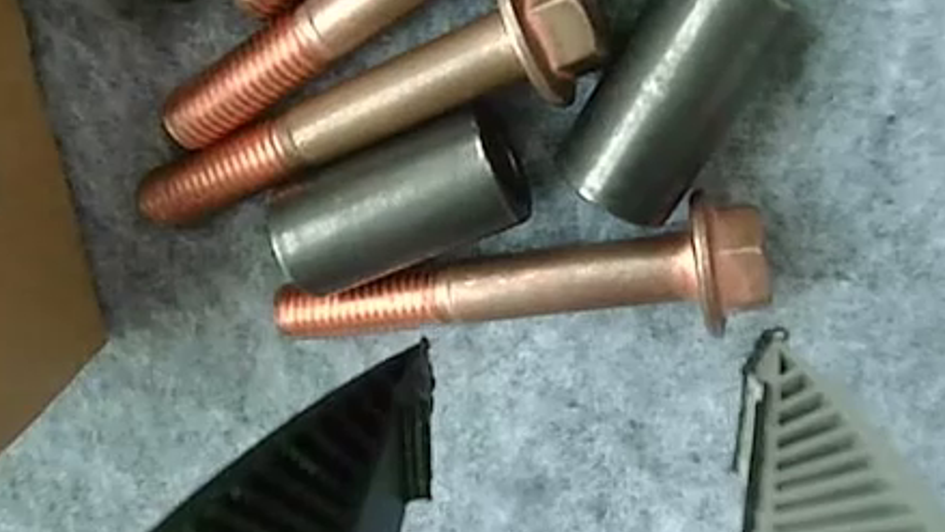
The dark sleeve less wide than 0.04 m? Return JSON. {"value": true}
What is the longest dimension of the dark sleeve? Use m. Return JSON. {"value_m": 0.037}
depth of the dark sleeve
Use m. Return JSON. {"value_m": 0.132}
